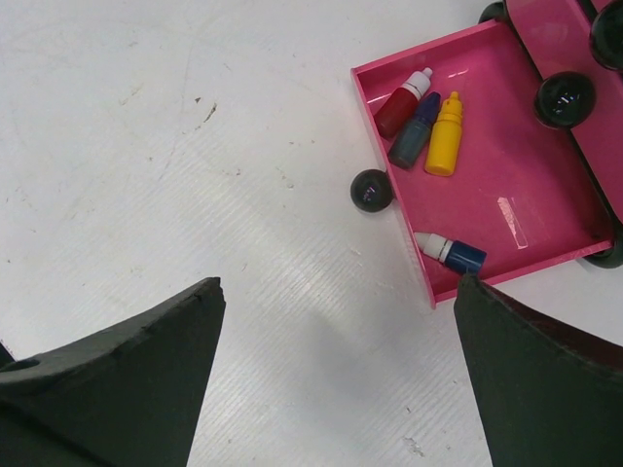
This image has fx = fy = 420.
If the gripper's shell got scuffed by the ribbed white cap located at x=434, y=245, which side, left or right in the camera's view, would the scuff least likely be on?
Left
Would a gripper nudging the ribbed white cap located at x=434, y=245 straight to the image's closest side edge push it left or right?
Right
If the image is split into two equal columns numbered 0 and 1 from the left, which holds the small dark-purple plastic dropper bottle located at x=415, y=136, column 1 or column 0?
Column 1
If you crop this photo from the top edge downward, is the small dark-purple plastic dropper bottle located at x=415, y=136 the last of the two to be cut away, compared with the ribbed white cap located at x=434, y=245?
No
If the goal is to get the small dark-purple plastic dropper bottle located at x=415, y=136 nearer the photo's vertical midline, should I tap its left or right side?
Right
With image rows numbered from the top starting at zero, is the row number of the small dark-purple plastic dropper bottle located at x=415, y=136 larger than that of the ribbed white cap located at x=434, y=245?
No
